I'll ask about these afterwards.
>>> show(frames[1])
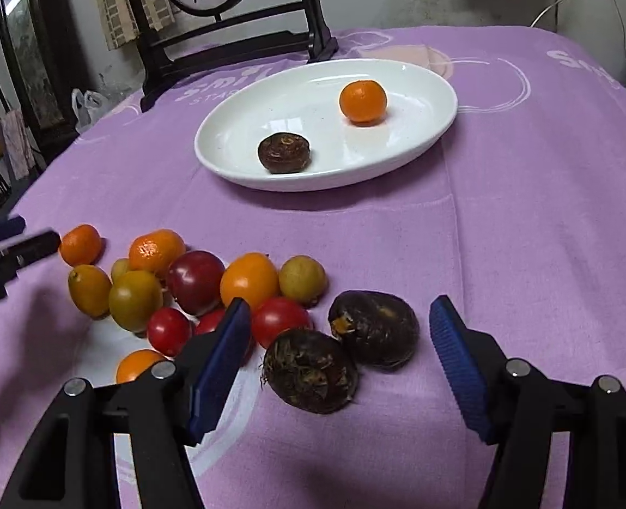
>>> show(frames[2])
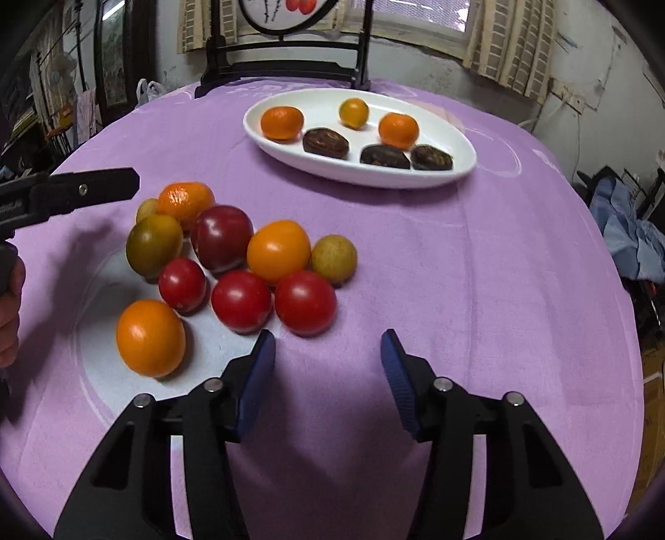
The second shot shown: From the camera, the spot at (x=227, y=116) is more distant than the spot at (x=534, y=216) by 9.3 cm.
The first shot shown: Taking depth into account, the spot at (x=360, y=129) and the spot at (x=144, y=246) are 21.5 cm apart.
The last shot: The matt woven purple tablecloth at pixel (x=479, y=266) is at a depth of 16.2 cm.
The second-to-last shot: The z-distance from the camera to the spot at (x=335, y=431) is 14.2 cm.
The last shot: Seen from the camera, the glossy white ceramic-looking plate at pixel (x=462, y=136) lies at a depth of 24.6 cm.
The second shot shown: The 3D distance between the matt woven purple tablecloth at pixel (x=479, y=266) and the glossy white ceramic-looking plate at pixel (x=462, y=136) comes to 18.5 cm.
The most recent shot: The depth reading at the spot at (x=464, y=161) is 21.4 cm.
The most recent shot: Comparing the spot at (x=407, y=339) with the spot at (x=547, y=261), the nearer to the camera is the spot at (x=407, y=339).
